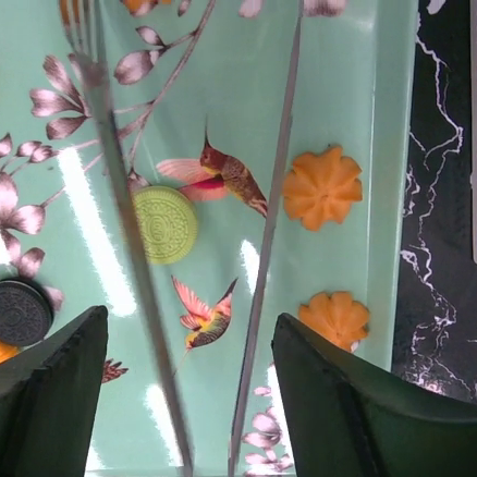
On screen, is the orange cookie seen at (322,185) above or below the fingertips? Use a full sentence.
The orange cookie seen at (322,185) appears above the fingertips in the image.

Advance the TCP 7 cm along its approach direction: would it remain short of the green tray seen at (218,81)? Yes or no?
yes

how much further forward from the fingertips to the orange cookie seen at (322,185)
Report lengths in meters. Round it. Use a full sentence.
The along-axis distance from the fingertips to the orange cookie seen at (322,185) works out to 0.09 m.

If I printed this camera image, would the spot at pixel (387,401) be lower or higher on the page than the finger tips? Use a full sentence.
The spot at pixel (387,401) is lower in the camera image.

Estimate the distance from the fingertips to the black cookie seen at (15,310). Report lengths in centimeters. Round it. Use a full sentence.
The gap from the gripper tips to the black cookie seen at (15,310) is around 15 cm.

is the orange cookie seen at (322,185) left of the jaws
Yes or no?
no

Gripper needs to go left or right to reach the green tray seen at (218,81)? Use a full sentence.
In this image, the green tray seen at (218,81) sits on the gripper's right.

